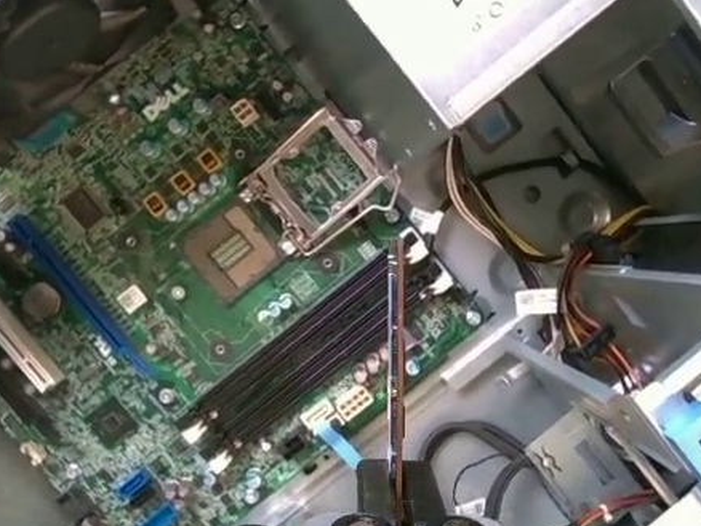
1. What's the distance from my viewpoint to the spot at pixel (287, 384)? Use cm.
roughly 33.8 centimetres
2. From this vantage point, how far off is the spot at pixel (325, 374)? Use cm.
roughly 33.9 centimetres
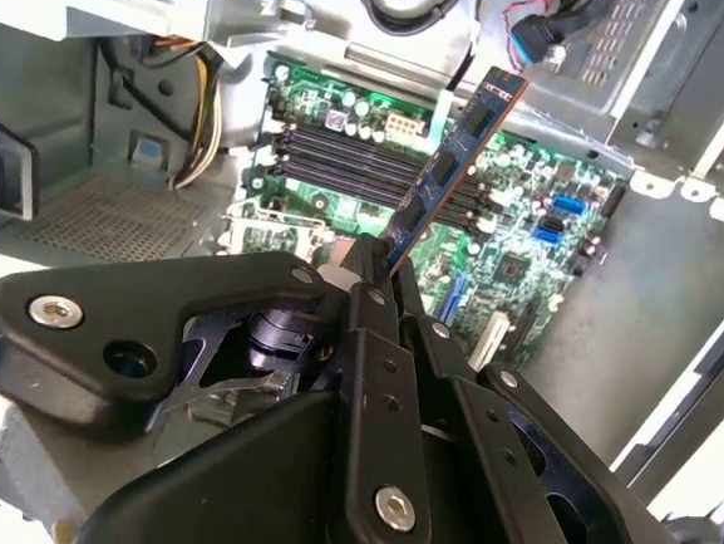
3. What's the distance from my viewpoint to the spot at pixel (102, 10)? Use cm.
roughly 15.7 centimetres
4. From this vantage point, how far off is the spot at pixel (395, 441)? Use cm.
roughly 7.4 centimetres
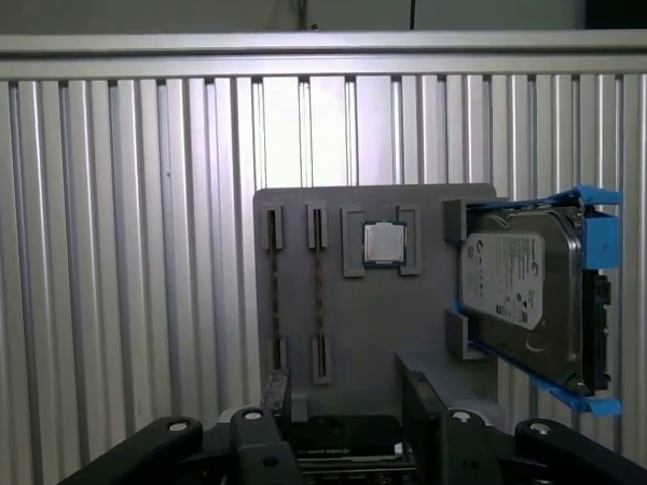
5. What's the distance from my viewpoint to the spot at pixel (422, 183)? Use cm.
roughly 36.4 centimetres
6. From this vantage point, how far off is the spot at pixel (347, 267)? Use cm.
roughly 35.1 centimetres
